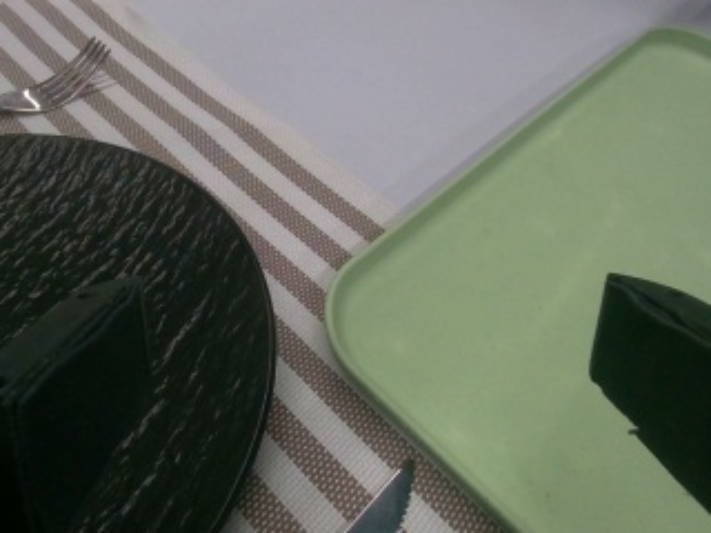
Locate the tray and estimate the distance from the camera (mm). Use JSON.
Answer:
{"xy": [516, 276], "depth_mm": 220}

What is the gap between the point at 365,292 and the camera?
0.664 feet

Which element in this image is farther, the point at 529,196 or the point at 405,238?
the point at 529,196

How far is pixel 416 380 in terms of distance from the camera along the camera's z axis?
0.598 ft

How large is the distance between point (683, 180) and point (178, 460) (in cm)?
29.2

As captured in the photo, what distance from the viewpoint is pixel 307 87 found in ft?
0.951

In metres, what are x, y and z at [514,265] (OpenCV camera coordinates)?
(0.071, -0.001, 0.223)

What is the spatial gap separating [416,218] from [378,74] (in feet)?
0.443

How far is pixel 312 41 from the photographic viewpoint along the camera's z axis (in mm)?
323

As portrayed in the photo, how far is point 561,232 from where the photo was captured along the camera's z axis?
241 millimetres

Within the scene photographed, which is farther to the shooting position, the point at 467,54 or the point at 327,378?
the point at 467,54

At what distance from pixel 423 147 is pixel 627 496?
0.184 meters

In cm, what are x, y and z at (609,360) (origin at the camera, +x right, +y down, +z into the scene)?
(4.1, 1.5, 8.2)

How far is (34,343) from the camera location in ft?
0.213

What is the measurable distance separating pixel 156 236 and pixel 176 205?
0.016 meters

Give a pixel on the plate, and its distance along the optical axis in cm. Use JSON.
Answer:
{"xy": [16, 289], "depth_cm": 17.1}

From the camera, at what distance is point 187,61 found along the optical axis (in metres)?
0.289

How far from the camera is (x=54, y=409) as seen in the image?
0.061 m

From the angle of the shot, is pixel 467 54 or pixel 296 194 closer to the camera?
pixel 296 194
